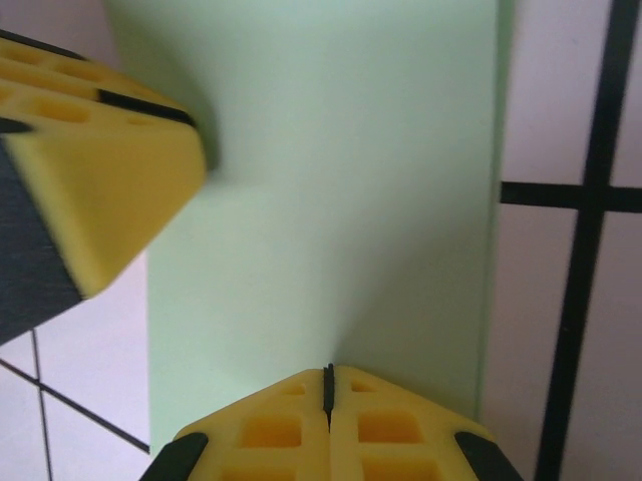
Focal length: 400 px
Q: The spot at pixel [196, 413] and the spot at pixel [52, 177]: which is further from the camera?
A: spot at pixel [196, 413]
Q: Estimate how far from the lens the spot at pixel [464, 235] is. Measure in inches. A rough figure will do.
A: 3
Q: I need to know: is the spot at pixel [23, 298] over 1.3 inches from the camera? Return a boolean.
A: True
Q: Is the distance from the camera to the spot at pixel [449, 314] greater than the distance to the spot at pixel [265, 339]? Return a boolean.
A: False
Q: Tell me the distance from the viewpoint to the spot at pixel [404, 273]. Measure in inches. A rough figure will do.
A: 3
